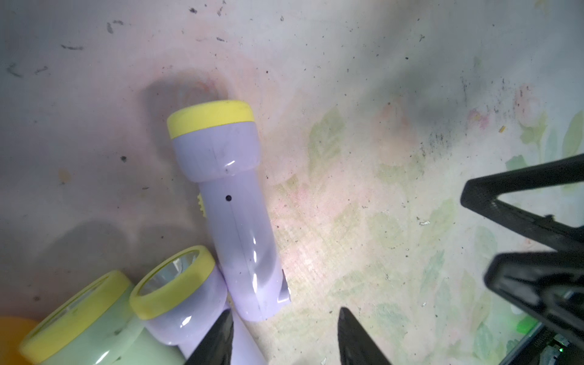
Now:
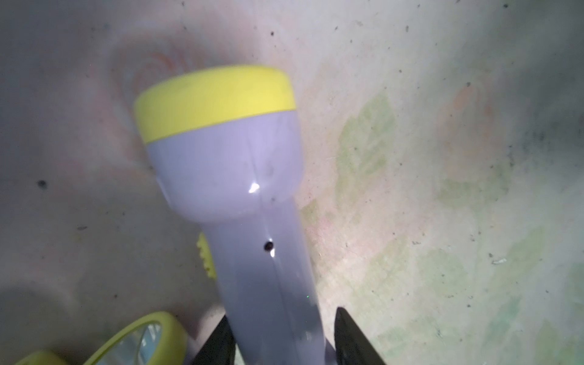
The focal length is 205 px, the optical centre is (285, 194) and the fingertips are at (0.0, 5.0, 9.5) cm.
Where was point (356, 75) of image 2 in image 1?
[318, 97]
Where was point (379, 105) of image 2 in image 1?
[333, 115]
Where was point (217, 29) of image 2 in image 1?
[234, 69]
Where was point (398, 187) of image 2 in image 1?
[350, 168]
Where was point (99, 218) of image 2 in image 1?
[156, 182]
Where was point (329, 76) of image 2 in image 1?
[301, 97]
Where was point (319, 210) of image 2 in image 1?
[298, 182]
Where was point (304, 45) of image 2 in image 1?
[286, 78]
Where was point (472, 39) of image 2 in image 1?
[389, 76]
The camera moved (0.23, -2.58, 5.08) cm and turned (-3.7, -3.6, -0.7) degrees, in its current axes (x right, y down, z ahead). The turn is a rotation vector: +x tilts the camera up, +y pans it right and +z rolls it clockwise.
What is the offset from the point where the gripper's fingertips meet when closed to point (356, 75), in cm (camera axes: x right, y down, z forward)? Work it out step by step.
Same point in image 1: (318, 97)
Lens distortion: small
Corrected for the turn = (318, 97) rotated by (3.7, 3.6, 0.7) degrees = (334, 79)
Shift in x = 334 - 356 = -22 px
Pixels from centre = 334 - 285 = 49 px
Depth = (focal length * move right - pixels from centre * move ahead) / shift = (205 * 0.23 - 49 * 5.08) / (-22) = (47.15 - 248.92) / (-22) = -201.77 / (-22) = 9.2 cm
Right of the camera ≈ 3.2 cm
Down from the camera ≈ -5.0 cm
From the fingertips = (right, down, depth) - fingertips = (3.2, -5.0, 9.2) - (0.0, 5.0, 9.5) = (3.2, -10.0, -0.3) cm
Is that point where the fingertips would close? no
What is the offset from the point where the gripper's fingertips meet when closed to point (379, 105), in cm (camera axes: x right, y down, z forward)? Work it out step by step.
Same point in image 1: (333, 115)
Lens distortion: small
Corrected for the turn = (333, 115) rotated by (3.7, 3.6, 0.7) degrees = (349, 99)
Shift in x = 349 - 379 = -30 px
Pixels from centre = 349 - 285 = 64 px
Depth = (focal length * move right - pixels from centre * move ahead) / shift = (205 * 0.23 - 64 * 5.08) / (-30) = (47.15 - 325.12) / (-30) = -277.97 / (-30) = 9.3 cm
Right of the camera ≈ 4.3 cm
Down from the camera ≈ -3.8 cm
From the fingertips = (right, down, depth) - fingertips = (4.3, -3.8, 9.3) - (0.0, 5.0, 9.5) = (4.3, -8.8, -0.2) cm
Is that point where the fingertips would close? no
